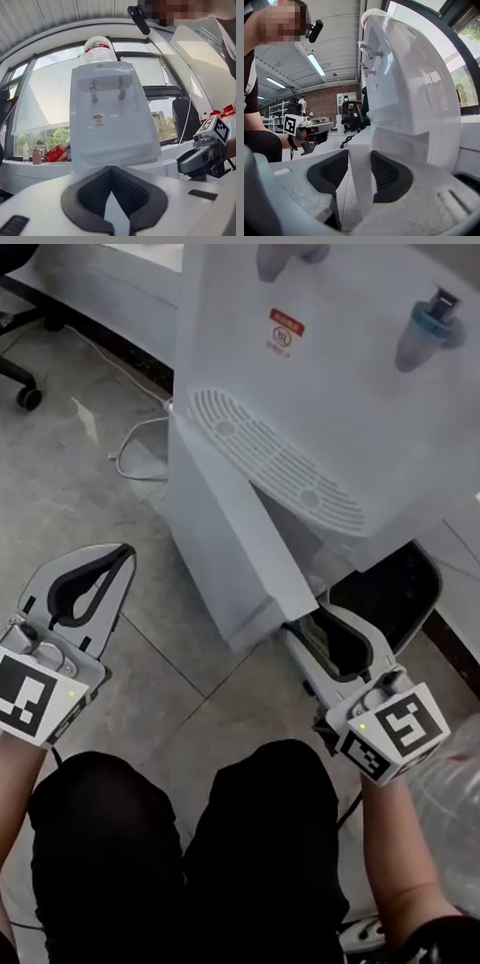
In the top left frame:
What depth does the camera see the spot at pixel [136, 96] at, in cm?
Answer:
35.4
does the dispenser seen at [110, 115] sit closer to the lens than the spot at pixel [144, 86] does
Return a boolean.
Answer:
true
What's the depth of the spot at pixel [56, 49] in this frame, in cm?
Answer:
135.5
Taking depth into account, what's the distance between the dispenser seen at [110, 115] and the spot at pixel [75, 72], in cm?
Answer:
25.5
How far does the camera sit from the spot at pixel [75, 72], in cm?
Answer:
34.5
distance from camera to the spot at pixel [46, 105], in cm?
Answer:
94.1
